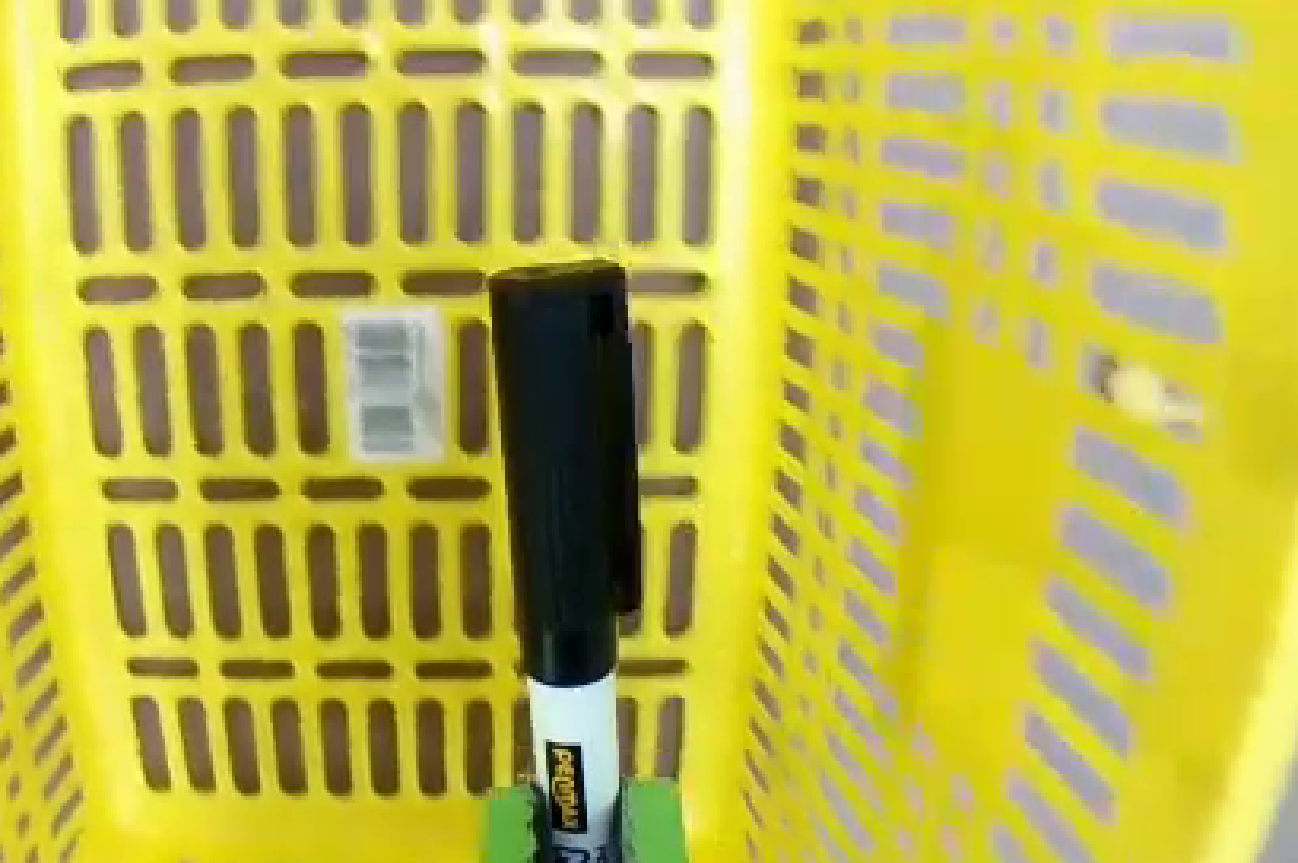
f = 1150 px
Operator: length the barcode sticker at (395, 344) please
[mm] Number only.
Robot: 38
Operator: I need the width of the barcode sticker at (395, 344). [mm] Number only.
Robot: 25
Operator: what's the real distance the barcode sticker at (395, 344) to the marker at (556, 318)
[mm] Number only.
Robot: 167
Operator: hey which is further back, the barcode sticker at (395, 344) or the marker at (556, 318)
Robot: barcode sticker
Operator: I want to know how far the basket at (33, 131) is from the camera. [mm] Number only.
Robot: 256
